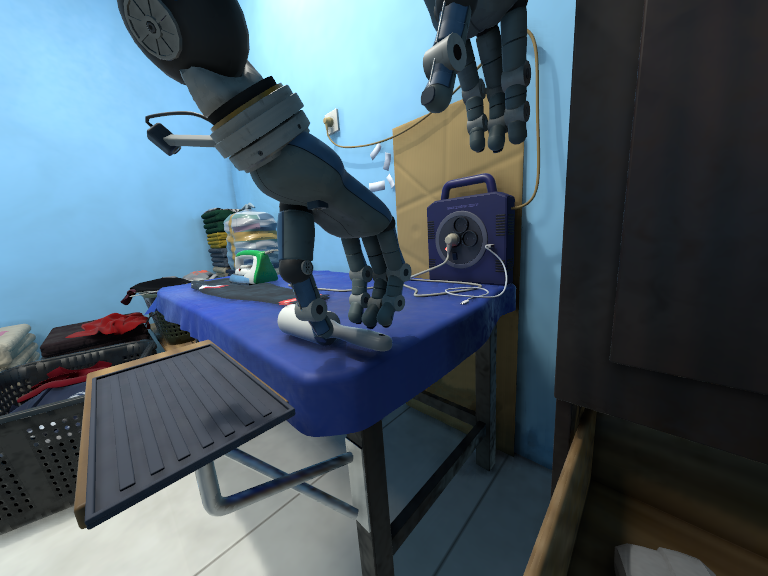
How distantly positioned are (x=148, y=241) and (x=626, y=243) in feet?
7.58

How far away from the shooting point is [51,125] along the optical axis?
1.44m

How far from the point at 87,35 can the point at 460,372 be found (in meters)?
2.58

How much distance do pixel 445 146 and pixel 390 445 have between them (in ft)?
3.28

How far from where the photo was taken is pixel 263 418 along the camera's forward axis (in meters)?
0.25

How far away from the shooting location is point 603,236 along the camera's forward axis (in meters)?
0.28

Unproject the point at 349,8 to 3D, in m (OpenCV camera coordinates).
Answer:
(-0.127, -1.025, 1.006)

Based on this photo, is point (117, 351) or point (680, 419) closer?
point (680, 419)

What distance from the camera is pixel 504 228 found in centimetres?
69.7

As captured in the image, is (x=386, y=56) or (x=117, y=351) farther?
(x=117, y=351)

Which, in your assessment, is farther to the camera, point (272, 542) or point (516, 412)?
point (516, 412)

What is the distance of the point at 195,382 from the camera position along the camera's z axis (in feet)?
1.05

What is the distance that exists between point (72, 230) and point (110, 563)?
5.570 ft

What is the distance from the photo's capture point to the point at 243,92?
216 millimetres

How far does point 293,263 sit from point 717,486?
58.9 centimetres

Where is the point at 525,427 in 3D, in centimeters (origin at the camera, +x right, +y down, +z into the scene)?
(43.5, 42.9, 84.3)

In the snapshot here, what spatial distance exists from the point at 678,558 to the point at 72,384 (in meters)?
1.62

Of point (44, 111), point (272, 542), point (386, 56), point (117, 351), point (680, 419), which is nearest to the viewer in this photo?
point (680, 419)

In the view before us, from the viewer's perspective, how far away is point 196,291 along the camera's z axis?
1009 mm

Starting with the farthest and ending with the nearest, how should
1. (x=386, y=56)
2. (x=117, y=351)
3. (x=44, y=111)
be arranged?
(x=44, y=111)
(x=117, y=351)
(x=386, y=56)

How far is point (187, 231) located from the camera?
190.0 cm

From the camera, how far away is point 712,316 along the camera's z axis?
0.23m

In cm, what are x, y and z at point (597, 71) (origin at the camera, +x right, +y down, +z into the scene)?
(20.1, -20.3, 25.8)
